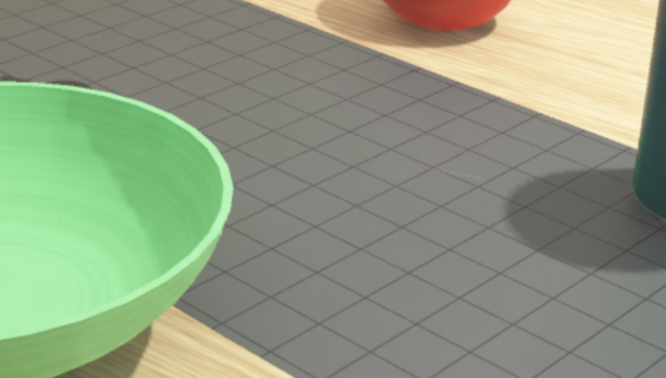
Query: ok so the point at (398,48) and the point at (34,125), which one is further away from the camera in this shot
Result: point at (398,48)
Query: Estimate the true distance between the point at (34,125) and the point at (398,48). I need it in inches. No need to be exact. Just the number.
Result: 9
Query: If I'm looking through this camera, how far away is the point at (659,67) (inches)? No need to be exact. Just the number.
Result: 21
Query: Is it more than 30 in from the camera to the point at (119,97)? Answer yes or no.
Result: No
